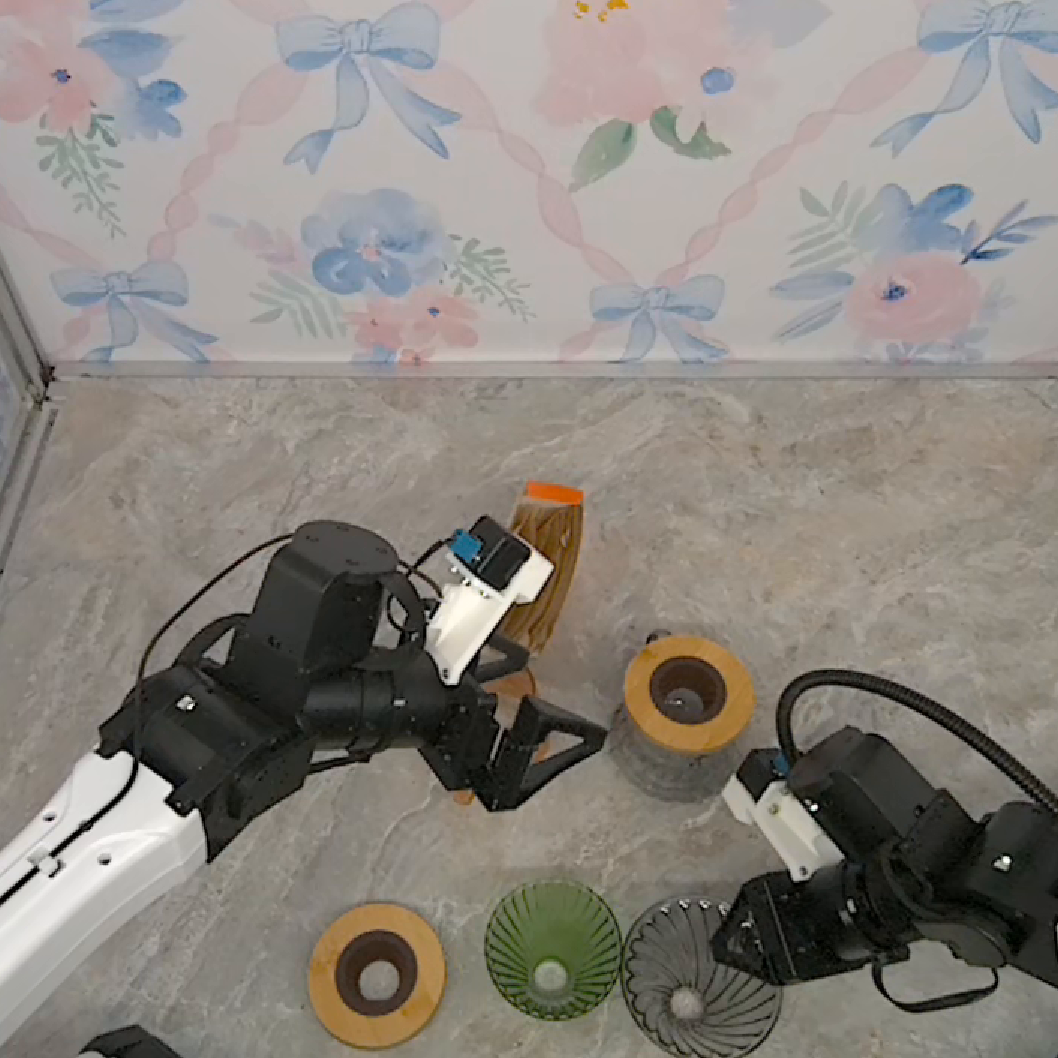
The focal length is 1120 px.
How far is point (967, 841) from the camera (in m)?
0.646
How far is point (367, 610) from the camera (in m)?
0.585
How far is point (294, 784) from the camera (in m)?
0.570
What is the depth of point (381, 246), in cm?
116.6
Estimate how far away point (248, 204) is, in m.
1.125
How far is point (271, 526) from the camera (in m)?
1.112
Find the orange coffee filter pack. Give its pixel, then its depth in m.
(549, 519), 1.010 m
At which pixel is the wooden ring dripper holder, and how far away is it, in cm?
(715, 732), 85.4 cm
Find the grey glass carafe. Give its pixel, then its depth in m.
(666, 772), 0.897 m
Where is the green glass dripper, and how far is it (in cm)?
(553, 950), 83.2 cm
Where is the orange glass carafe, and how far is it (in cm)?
(511, 697), 64.1 cm
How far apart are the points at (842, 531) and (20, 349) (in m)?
0.897
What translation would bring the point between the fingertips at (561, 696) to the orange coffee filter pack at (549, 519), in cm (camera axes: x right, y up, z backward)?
0.4, 10.6, -28.9
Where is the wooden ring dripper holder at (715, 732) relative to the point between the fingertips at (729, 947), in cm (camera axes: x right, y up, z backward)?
0.1, 14.2, -5.5
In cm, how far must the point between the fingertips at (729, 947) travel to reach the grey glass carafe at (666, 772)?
14.4
